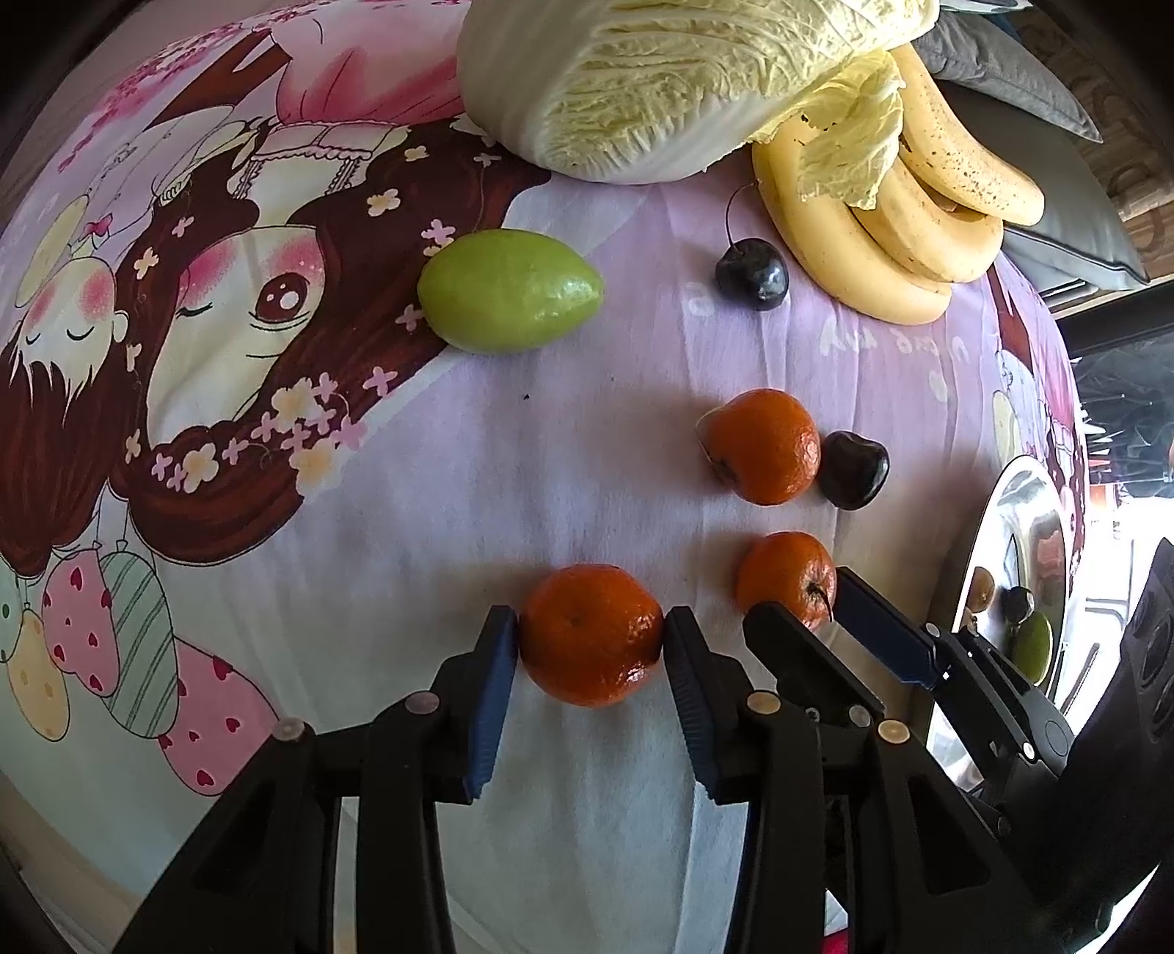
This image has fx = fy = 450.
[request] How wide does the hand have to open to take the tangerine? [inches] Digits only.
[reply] 1.3
